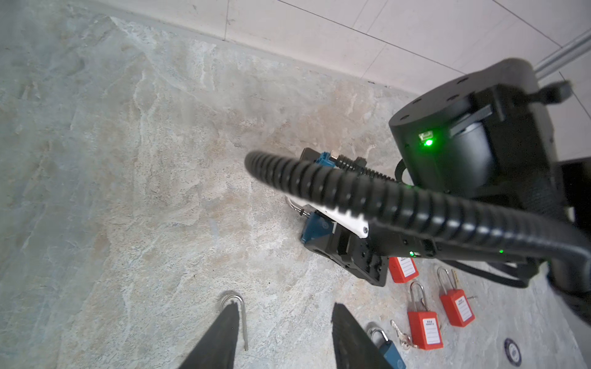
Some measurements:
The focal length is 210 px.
Question: In this view, is the red padlock at pixel (403, 268) located to the right of the fingertips? Answer yes or no.
Answer: yes

Question: In this frame, does nudging the blue padlock at pixel (388, 350) right put more distance between it and the gripper? Answer yes or no.
Answer: yes

Question: If the red padlock at pixel (403, 268) were slid to the blue padlock at pixel (388, 350), which way would it move in the image, down or up?
Answer: down

Question: Suppose the gripper extends 300 millimetres forward. Do the fingertips end up short of the point level with the red padlock at pixel (403, 268)? Answer yes or no.
Answer: no

